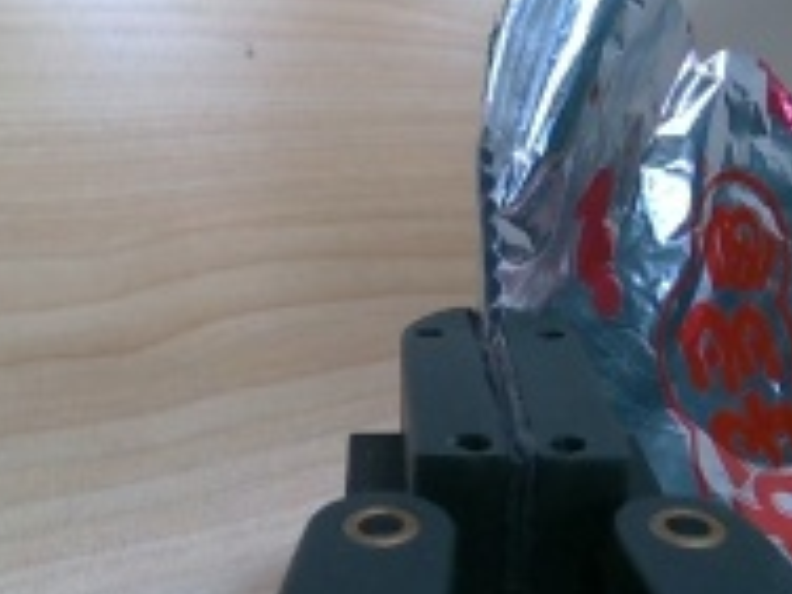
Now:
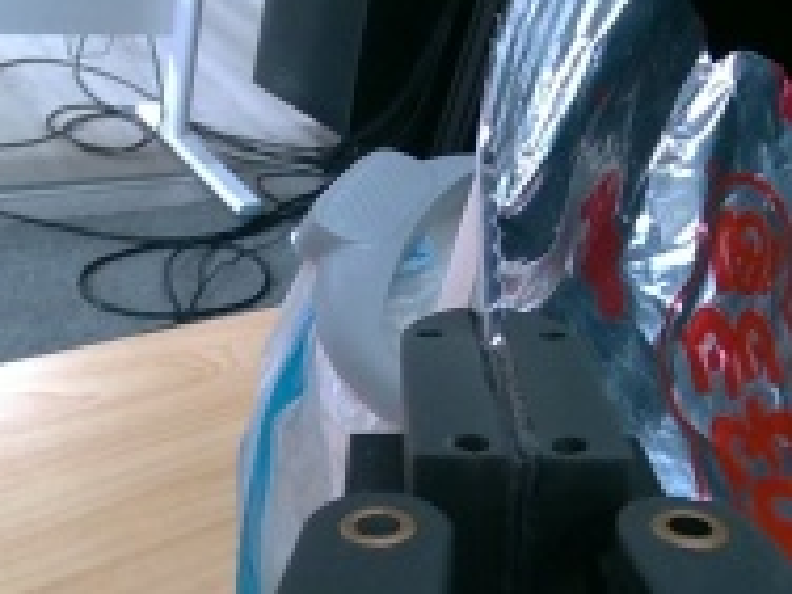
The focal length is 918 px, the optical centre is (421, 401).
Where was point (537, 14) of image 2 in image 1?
moved
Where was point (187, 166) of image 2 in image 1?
out of view
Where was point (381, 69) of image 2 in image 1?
out of view
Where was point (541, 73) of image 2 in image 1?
moved
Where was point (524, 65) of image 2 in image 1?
moved
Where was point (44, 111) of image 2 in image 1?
out of view
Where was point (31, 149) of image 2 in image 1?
out of view
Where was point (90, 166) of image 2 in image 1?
out of view
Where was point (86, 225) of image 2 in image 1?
out of view
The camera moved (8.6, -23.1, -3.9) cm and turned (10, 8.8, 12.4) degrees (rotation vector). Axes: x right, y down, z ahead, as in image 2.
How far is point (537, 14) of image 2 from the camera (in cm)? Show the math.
Match in image 1: it moved, so can't triangulate
Depth ≈ 14.9 cm
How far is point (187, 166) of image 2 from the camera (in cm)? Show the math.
Match in image 1: out of view, so can't triangulate
Depth ≈ 211.5 cm
